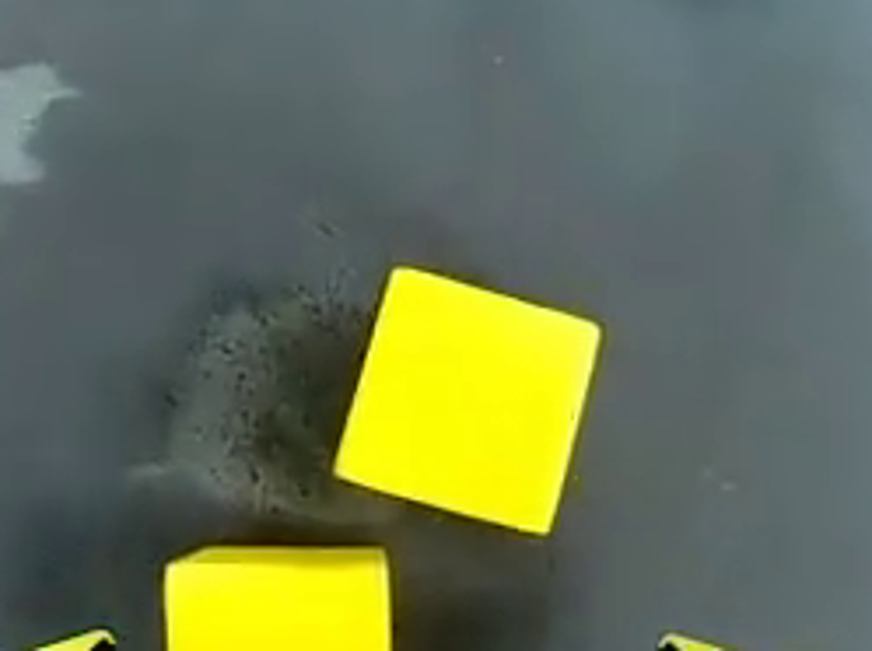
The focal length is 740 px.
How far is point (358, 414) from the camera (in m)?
0.097
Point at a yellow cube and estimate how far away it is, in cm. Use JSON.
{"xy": [478, 379], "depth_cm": 9.7}
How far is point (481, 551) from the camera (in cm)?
12.4
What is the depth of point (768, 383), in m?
0.130
